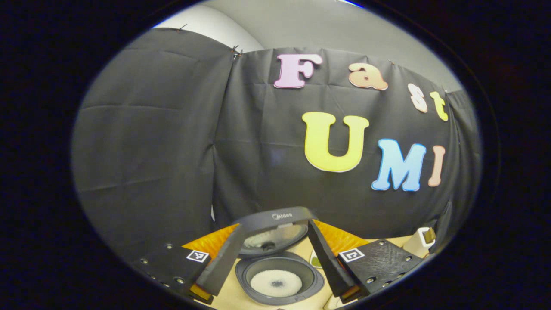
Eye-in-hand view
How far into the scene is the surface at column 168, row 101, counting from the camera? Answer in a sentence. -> In camera coordinates, the surface at column 168, row 101 has a depth of 50.1cm.
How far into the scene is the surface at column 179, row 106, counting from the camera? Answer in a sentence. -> In camera coordinates, the surface at column 179, row 106 has a depth of 57.5cm.
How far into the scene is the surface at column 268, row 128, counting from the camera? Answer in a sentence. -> In camera coordinates, the surface at column 268, row 128 has a depth of 77.2cm.
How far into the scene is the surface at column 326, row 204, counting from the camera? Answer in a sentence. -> In camera coordinates, the surface at column 326, row 204 has a depth of 70.4cm.
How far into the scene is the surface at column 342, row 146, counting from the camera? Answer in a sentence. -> In camera coordinates, the surface at column 342, row 146 has a depth of 66.4cm.
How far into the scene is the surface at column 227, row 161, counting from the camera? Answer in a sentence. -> In camera coordinates, the surface at column 227, row 161 has a depth of 85.3cm.
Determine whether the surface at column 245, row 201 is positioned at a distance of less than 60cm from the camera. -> no
